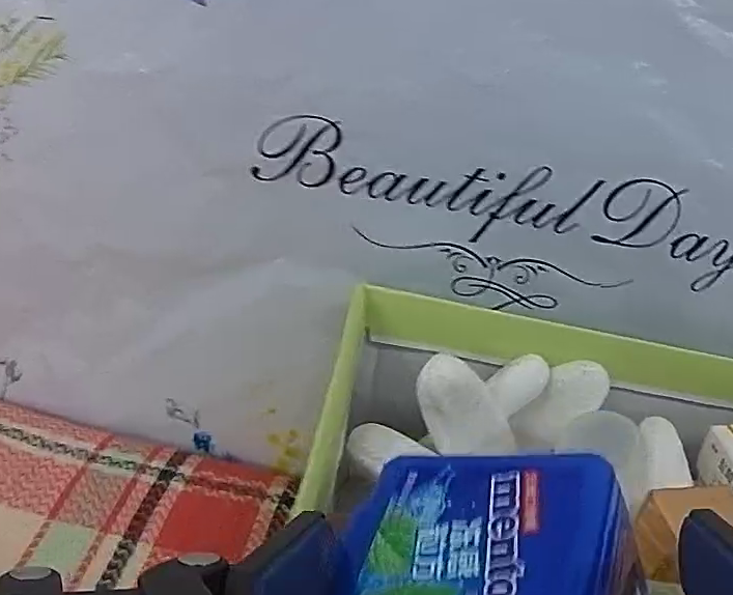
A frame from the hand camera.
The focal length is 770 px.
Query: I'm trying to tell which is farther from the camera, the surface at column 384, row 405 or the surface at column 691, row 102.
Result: The farther one is the surface at column 384, row 405.
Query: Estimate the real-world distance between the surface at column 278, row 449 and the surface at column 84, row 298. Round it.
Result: Approximately 10 cm.
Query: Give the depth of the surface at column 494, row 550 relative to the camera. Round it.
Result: It's about 14 cm away.
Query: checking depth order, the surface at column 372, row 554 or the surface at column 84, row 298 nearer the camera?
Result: That's the surface at column 372, row 554.
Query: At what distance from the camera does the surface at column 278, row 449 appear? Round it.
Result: 32 cm or so.
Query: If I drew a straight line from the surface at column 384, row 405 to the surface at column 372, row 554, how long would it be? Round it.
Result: Estimated: 12 cm.
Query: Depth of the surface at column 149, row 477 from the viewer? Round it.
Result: Its depth is about 30 cm.
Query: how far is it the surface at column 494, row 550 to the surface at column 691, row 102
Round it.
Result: Roughly 17 cm in a straight line.
